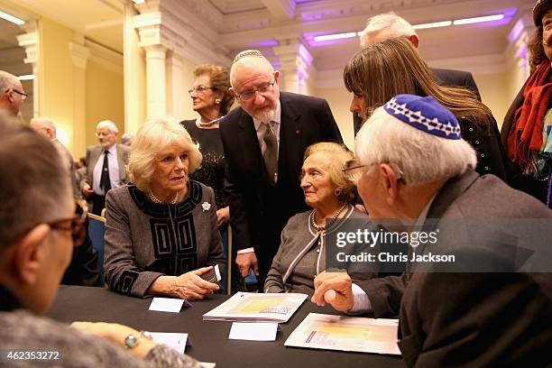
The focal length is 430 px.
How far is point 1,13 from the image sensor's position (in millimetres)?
7188

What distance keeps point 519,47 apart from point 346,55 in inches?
157

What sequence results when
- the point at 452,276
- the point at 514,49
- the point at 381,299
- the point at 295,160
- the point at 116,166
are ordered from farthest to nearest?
the point at 514,49, the point at 116,166, the point at 295,160, the point at 381,299, the point at 452,276

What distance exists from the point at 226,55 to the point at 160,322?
28.7 feet

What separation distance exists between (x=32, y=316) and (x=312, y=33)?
351 inches

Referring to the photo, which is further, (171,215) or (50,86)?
(50,86)

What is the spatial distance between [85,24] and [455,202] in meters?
9.75

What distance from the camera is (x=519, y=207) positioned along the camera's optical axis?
973 millimetres

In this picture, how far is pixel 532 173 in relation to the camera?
2078 millimetres

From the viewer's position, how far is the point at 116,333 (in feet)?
3.42

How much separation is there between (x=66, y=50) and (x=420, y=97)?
31.2 ft

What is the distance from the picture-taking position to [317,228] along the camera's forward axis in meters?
2.12

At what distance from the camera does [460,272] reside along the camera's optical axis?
2.87ft

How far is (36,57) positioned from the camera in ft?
26.7

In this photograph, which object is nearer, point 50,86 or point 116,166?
point 116,166

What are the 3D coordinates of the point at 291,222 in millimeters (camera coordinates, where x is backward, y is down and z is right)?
(-2236, 200, 82)

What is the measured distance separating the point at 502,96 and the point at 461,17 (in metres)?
3.66

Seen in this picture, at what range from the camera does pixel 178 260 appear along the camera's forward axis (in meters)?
2.14

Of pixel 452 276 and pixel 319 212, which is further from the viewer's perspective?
pixel 319 212

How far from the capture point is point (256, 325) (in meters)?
1.37

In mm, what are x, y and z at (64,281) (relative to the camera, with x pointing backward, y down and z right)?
(-2346, 535, -1157)

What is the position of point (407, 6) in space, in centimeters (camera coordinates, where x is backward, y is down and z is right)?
(-806, -333, 247)

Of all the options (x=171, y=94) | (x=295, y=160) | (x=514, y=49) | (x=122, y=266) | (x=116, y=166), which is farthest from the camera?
(x=514, y=49)
